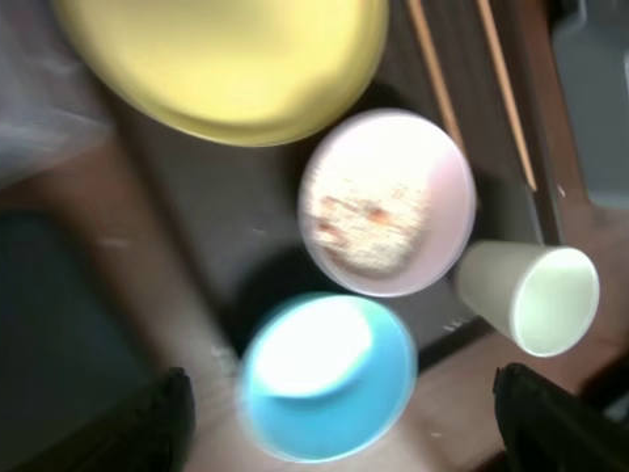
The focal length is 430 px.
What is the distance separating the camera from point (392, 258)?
30.9 centimetres

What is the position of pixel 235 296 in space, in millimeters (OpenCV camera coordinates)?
(-55, 43, 304)

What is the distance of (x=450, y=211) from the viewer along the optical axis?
30.2 centimetres

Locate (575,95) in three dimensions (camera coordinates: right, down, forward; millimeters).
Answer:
(223, -120, 347)

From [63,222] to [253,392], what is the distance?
0.537 ft

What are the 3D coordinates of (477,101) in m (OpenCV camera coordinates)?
(0.131, -0.107, 0.333)

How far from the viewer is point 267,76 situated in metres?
0.28

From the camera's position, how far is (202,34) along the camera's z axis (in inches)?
10.65

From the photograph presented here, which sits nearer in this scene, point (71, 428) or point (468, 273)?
point (71, 428)

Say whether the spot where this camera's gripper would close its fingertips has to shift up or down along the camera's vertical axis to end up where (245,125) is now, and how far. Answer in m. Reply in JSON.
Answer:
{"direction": "up", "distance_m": 0.107}

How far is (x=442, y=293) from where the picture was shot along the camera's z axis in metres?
0.35

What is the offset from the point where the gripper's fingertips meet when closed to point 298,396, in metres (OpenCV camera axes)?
(-0.017, 0.089, 0.231)

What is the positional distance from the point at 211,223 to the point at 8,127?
124mm

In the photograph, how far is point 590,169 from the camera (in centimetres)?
36.9

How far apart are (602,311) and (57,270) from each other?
477mm

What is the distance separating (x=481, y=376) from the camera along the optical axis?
383 millimetres

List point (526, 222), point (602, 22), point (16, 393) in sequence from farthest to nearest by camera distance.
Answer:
point (526, 222) > point (602, 22) > point (16, 393)

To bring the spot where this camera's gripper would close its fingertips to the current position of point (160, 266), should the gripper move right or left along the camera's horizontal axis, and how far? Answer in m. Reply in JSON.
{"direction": "left", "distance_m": 0.106}

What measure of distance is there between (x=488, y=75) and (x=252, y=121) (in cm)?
19.3

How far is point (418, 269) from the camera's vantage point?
0.984 feet

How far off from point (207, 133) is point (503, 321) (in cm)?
23.7

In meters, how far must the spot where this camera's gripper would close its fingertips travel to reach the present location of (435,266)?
0.22

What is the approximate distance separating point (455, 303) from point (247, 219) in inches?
7.49

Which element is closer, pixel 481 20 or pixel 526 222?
pixel 481 20

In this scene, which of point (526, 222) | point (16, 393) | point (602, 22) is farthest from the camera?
point (526, 222)

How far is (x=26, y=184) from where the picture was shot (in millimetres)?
260
